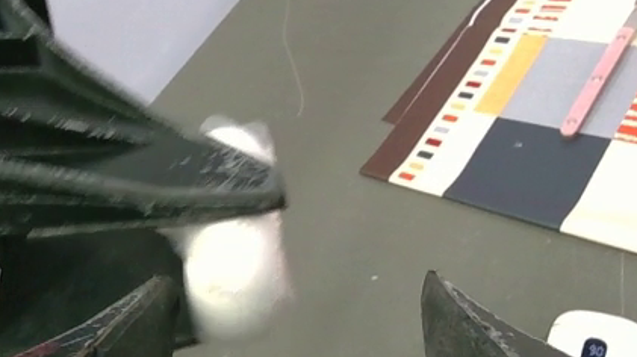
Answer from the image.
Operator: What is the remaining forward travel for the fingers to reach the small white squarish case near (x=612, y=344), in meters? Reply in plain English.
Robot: Approximately 0.068 m.
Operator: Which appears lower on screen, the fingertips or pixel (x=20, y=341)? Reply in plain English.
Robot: Pixel (x=20, y=341) is lower in the image.
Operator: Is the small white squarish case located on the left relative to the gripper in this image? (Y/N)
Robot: N
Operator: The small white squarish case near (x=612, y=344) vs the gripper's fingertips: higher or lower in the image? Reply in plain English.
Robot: The small white squarish case near (x=612, y=344) is lower in the image.
